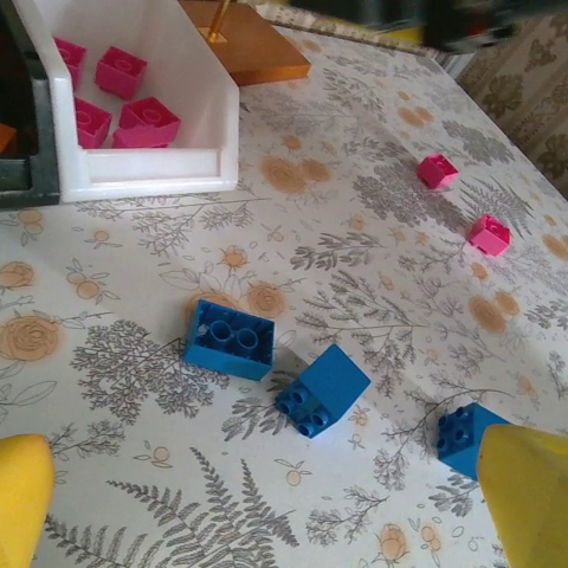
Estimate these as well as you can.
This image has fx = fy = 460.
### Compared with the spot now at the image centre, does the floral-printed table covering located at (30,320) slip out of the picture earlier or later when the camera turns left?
later

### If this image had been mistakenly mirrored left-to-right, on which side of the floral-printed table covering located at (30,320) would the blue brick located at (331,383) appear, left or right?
left

